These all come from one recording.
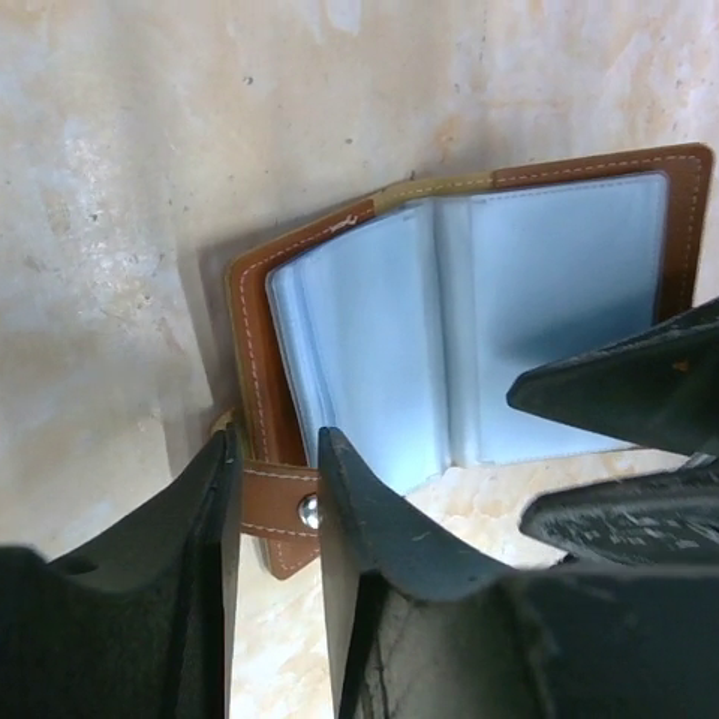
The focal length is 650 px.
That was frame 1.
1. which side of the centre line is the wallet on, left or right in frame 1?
right
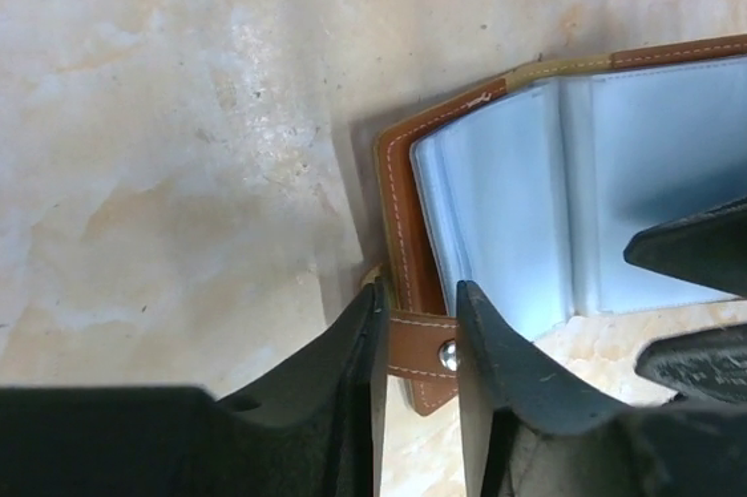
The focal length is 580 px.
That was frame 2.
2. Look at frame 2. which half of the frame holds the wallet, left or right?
right
